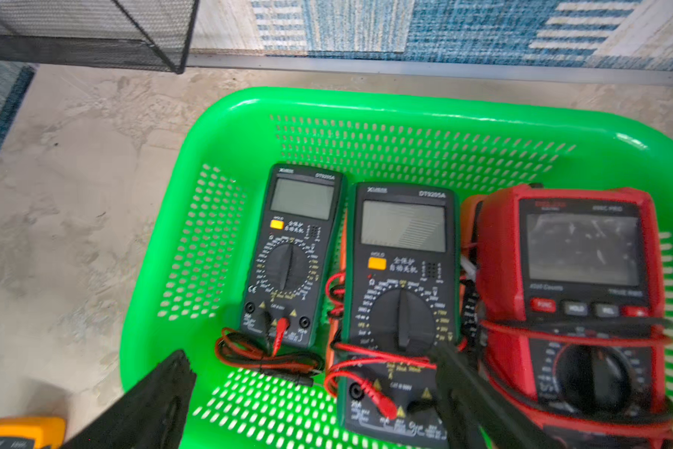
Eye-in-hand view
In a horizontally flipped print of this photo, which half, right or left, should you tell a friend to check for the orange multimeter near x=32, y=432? right
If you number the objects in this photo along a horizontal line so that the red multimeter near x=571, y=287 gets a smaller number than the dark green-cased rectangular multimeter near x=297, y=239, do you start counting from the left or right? right
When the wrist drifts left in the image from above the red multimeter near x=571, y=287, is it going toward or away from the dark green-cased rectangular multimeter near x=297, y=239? toward
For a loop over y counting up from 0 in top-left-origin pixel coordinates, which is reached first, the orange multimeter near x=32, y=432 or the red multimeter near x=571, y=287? the red multimeter
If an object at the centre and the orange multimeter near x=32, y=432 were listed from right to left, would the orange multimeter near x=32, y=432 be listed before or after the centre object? after
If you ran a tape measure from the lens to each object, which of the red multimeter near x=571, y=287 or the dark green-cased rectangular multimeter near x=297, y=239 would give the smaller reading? the red multimeter
